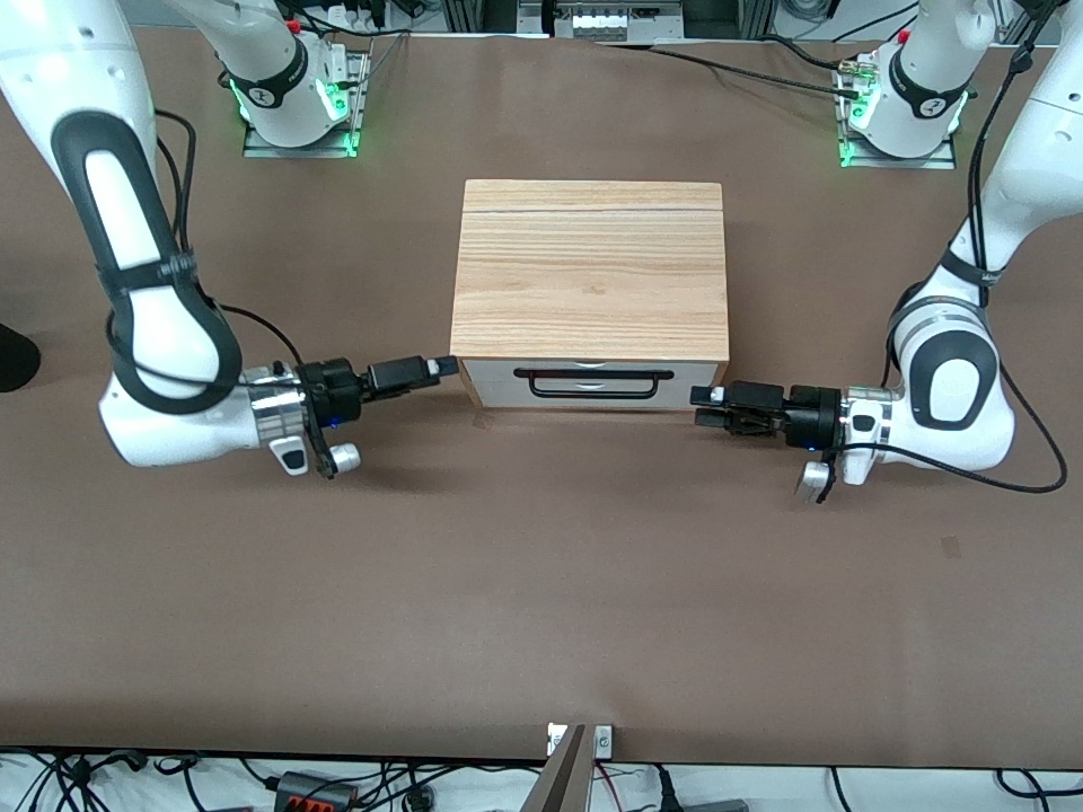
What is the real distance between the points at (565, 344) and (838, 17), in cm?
191.5
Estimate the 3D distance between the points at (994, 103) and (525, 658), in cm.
122.3
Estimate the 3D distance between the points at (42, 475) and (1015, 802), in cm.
142.3
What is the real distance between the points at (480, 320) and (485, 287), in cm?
4.8
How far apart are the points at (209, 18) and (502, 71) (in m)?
0.47
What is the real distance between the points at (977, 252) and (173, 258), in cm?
80.3
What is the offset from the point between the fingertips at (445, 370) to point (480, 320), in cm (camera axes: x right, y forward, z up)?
3.9, 2.3, 6.4
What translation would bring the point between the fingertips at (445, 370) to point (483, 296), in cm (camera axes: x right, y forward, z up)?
4.2, 3.4, 9.7
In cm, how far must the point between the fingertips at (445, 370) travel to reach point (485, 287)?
12.3
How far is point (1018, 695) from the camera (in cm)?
98.6
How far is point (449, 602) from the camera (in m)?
1.02
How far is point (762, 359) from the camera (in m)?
1.14
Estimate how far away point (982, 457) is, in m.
0.80
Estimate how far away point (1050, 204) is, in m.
0.69
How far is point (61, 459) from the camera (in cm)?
109.1
